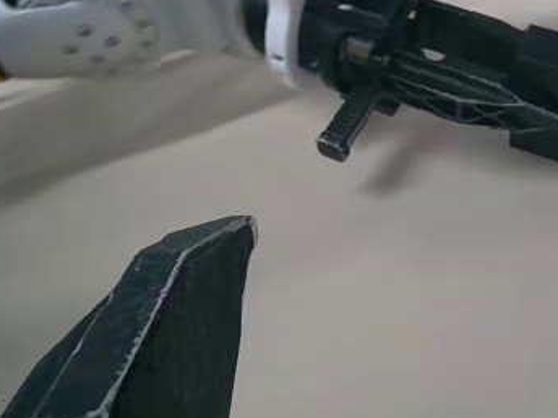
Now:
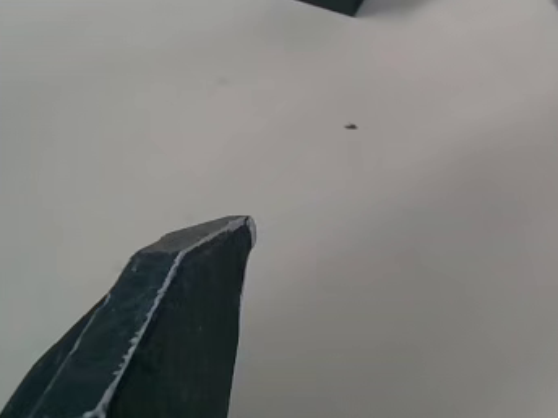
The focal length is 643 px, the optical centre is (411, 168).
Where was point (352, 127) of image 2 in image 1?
out of view
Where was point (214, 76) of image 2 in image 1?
[459, 237]
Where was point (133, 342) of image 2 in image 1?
on the gripper
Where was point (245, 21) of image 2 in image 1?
[491, 175]
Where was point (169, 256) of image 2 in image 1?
on the gripper
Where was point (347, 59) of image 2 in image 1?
out of view
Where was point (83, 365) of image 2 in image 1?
on the gripper
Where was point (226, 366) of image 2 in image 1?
on the gripper
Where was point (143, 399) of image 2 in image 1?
on the gripper
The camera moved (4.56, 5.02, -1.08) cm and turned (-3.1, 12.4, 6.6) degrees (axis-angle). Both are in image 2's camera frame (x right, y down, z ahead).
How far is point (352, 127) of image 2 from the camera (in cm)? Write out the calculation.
In image 1: out of view, so can't triangulate
Depth ≈ 24.3 cm
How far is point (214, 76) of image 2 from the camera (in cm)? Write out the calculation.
In image 1: (459, 237)
Lens distortion: small
Without the rotation = (459, 237) rotated by (3.1, -12.4, -6.6) degrees = (325, 204)
Disparity in y = 204 − 76 = 128 px
Pixels from centre = 204 − 168 = 36 px
Depth = (focal length × move down − pixels from centre × move ahead) ÷ disparity = (643 × 5.02 − 36 × (-1.08)) ÷ 128 = (3227.86 − (-38.88)) ÷ 128 = 3266.74 ÷ 128 = 25.5 cm
